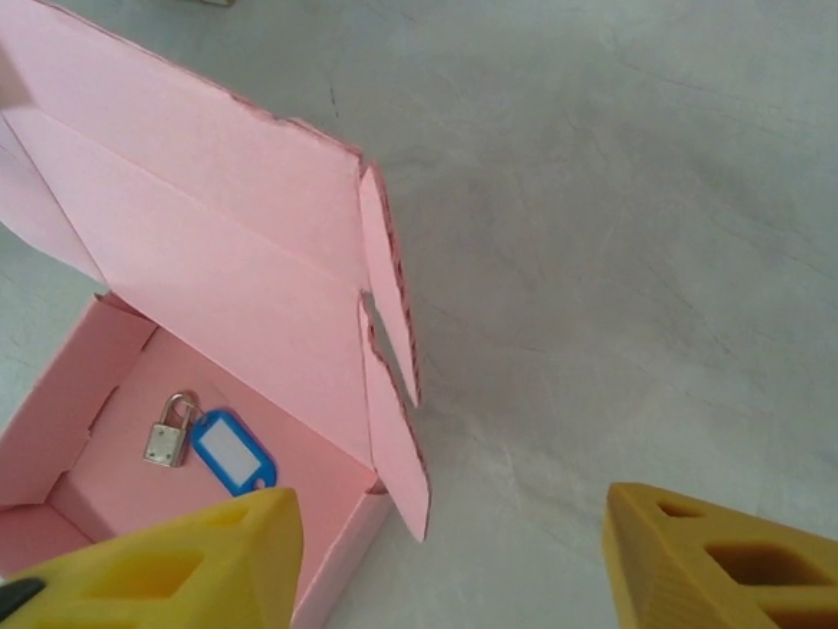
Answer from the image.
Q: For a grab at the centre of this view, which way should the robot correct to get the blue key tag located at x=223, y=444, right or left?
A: left
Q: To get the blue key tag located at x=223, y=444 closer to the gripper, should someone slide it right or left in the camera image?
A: right
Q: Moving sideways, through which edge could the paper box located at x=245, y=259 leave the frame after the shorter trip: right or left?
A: left
